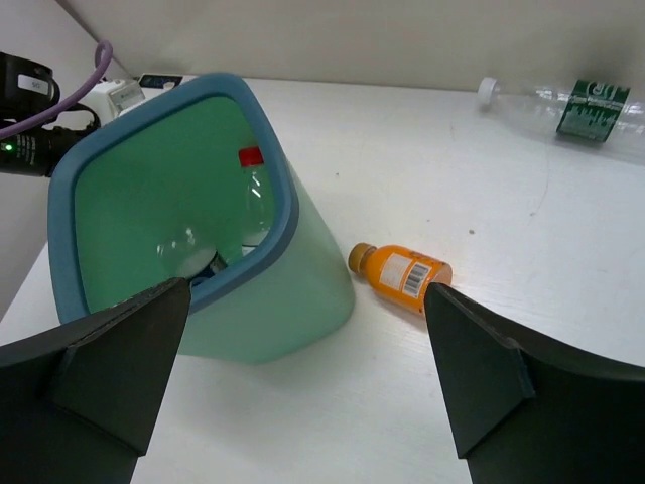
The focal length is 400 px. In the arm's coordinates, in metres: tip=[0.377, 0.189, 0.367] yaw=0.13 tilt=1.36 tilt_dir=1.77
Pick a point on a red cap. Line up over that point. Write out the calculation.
Red cap: pixel (250, 156)
Where the gripper would land: (410, 392)
Error right in the image ≈ -0.123 m
Error up in the image ≈ 0.214 m
Image right, in the arm's axes = (cos(yaw), sin(yaw)) = (cos(0.13), sin(0.13)) = (0.992, 0.130)
Image up, in the arm's axes = (-sin(yaw), cos(yaw)) = (-0.130, 0.992)
Move = error right * image right + error up * image up = -0.123 * (0.992, 0.130) + 0.214 * (-0.130, 0.992) = (-0.150, 0.196) m
Target = tip + move = (0.377, 0.189) + (-0.150, 0.196) = (0.227, 0.385) m
Length of the move = sqrt((-0.150)^2 + 0.196^2) = 0.247 m
Lined up already (within 0.02 m)? 0.247 >= 0.02, so no
